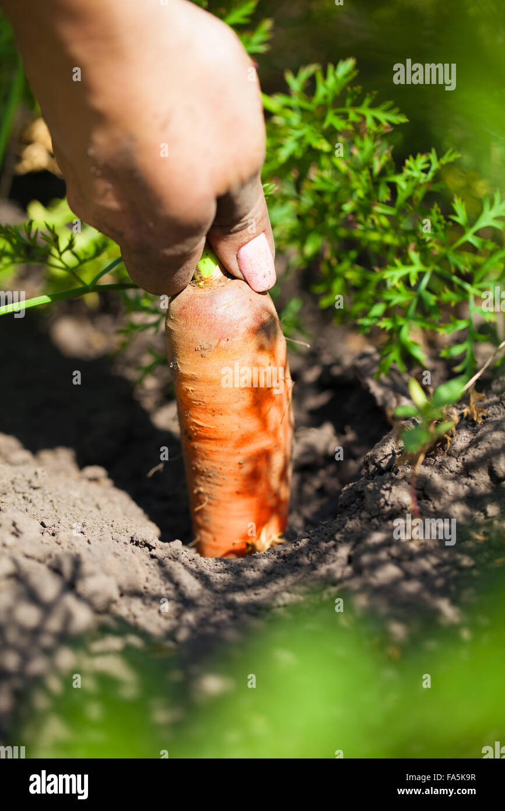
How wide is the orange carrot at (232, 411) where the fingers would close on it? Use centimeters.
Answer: around 4.4 centimeters
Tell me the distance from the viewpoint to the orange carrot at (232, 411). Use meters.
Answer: around 0.303 meters
